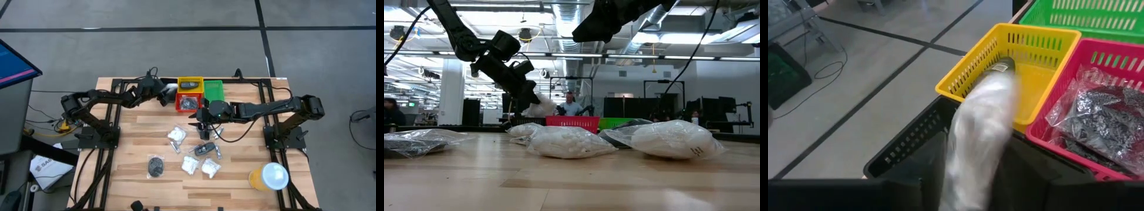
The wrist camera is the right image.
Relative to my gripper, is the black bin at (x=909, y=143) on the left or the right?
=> left
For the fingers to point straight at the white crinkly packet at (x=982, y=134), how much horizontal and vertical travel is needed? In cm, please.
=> 0.2 cm to the right / 1.3 cm up
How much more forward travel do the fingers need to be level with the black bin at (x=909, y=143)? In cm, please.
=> approximately 7.8 cm
